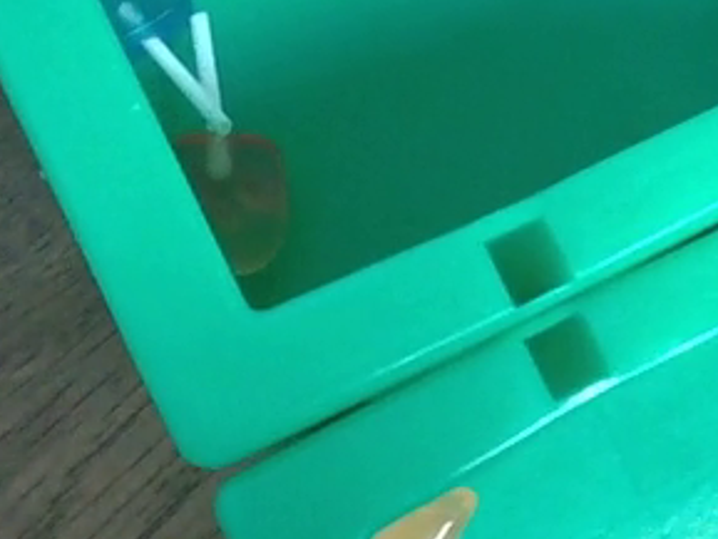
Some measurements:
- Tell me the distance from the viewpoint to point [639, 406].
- approx. 0.173m
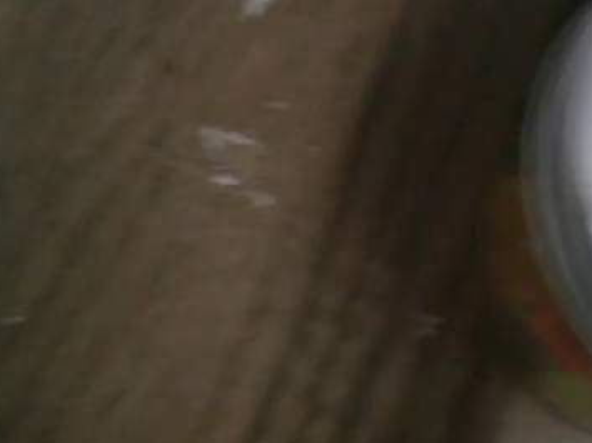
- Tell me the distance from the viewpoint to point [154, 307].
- approx. 0.149m
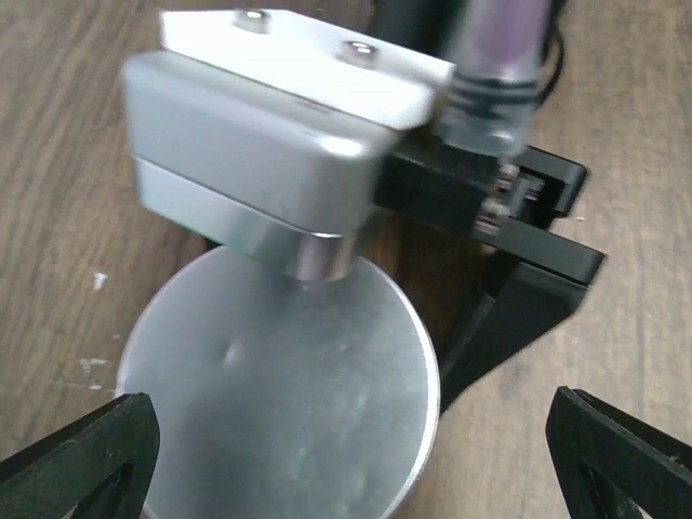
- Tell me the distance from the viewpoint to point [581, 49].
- approx. 0.201m
